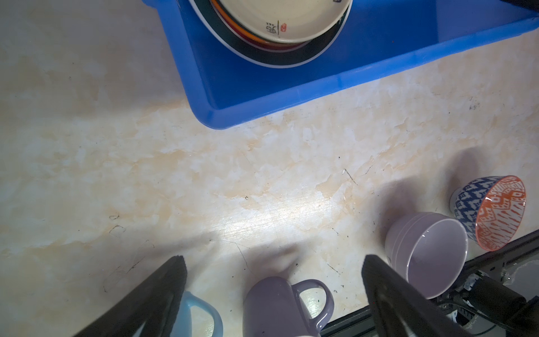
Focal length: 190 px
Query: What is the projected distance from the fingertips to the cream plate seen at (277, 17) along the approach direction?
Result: 161 millimeters.
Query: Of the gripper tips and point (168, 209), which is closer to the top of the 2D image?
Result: Point (168, 209).
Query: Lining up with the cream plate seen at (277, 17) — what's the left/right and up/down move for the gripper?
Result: 8 millimeters to the right, 123 millimeters up.
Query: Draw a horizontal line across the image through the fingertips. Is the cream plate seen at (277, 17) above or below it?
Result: Above.
